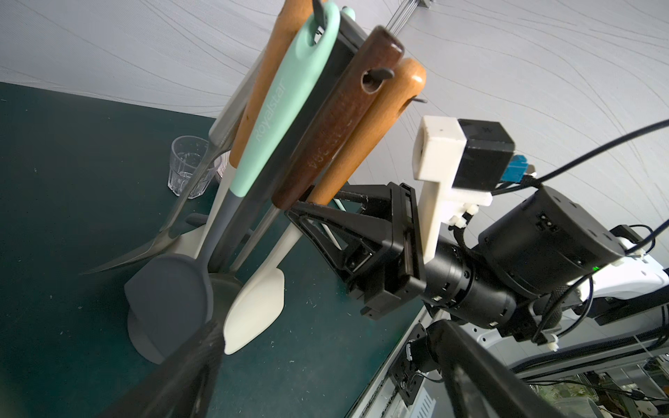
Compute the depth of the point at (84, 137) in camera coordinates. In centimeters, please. 41.0 centimetres
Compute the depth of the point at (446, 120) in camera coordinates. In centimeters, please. 12.9 centimetres
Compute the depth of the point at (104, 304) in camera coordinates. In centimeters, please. 30.0 centimetres
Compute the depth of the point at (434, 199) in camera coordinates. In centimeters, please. 14.1 centimetres
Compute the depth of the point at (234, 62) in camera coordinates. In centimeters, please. 59.5 centimetres
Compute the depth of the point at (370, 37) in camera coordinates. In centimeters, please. 10.3 centimetres
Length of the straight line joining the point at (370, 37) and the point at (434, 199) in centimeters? 8.8 centimetres
